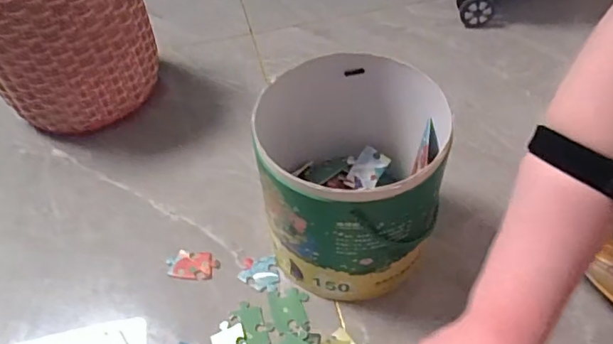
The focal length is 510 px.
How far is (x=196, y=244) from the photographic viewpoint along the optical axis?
23.17 inches

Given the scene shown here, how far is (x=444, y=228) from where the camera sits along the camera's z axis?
591mm

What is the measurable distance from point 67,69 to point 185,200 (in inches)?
8.31

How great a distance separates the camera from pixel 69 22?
57.9 cm

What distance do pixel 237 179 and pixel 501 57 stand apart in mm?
451

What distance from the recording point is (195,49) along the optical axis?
0.831m

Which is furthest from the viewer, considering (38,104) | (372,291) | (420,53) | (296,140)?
(420,53)

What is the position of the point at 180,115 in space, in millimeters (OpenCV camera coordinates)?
(-179, -81, 729)

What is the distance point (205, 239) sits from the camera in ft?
1.942

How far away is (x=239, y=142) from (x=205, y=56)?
0.210 meters

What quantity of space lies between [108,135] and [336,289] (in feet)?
1.279

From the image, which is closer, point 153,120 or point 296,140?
point 296,140

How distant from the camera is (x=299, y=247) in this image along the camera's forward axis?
47.9cm

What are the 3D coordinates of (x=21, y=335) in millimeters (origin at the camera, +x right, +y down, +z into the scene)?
(-296, 169, 531)

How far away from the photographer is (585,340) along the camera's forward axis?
0.498 metres

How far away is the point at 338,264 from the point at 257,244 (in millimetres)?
135

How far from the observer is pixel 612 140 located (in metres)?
0.300

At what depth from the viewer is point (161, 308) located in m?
0.542

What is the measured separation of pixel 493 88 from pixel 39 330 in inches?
25.77

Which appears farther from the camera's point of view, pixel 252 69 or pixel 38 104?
pixel 252 69

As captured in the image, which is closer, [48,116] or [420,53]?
[48,116]

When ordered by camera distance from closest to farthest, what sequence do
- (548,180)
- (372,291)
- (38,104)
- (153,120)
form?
(548,180), (372,291), (38,104), (153,120)

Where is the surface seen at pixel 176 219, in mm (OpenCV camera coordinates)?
(-155, 57, 612)
